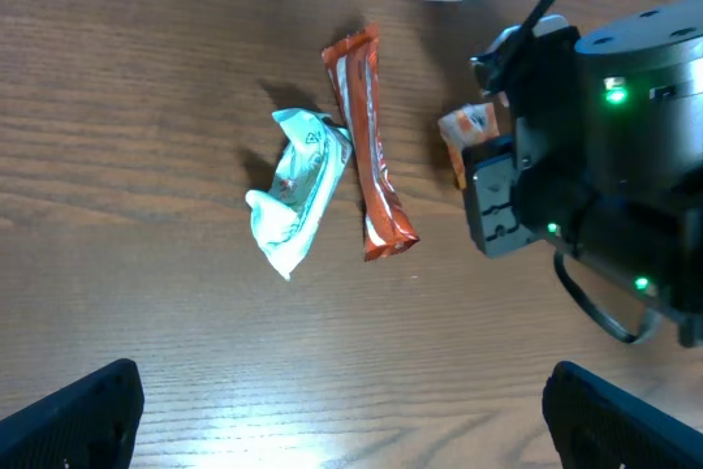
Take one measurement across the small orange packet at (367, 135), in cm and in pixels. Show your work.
True size ≈ 17.3 cm
Opposite edges: (349, 36), (390, 254)
Size in pixels = sqrt((390 - 349)^2 + (254 - 36)^2) = 222 px
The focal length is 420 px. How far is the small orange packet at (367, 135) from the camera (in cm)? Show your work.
Distance = focal length * true size / size in pixels = 420 * 17.3 / 222 = 32.7 cm
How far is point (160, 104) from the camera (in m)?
0.307
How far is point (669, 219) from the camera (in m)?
0.167
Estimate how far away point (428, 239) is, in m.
0.364
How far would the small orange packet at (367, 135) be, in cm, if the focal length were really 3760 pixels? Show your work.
Distance = focal length * true size / size in pixels = 3760 * 17.3 / 222 = 293.0 cm
